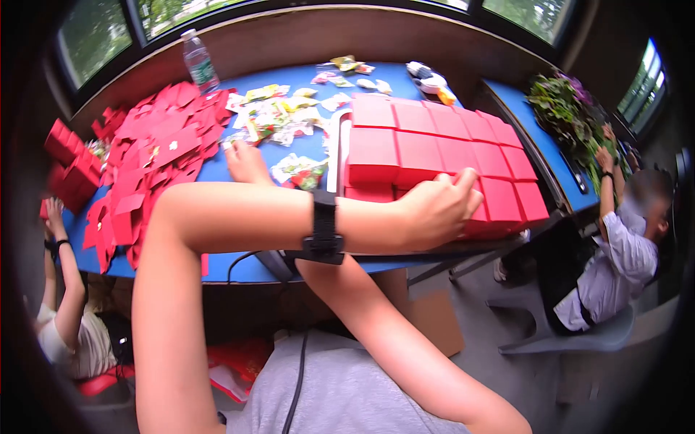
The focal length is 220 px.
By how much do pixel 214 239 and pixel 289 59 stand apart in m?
0.620

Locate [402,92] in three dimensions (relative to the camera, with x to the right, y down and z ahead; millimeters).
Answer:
(136, -299, 522)

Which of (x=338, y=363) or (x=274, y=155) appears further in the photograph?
(x=274, y=155)

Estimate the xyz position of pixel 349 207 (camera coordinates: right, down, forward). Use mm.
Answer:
(-1, 1, 196)

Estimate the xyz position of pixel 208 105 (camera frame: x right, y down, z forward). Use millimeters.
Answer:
(-359, -254, 439)

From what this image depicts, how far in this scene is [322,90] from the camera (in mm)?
506

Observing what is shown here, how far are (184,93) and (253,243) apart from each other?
2.104 ft

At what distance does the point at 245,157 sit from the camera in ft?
1.061

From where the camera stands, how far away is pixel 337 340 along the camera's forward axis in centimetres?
37.3

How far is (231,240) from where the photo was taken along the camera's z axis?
162 mm

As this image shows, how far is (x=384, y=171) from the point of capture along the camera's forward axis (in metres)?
0.298

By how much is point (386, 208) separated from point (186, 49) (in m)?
0.620

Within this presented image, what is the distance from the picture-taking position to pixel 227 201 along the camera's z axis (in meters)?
0.158

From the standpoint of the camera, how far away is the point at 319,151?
0.413m

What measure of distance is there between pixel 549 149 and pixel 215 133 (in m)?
0.938

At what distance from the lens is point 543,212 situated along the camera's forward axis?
0.910 feet

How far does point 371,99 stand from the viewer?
347 millimetres

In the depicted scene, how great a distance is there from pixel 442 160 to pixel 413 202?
125 mm

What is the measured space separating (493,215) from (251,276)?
14.13 inches
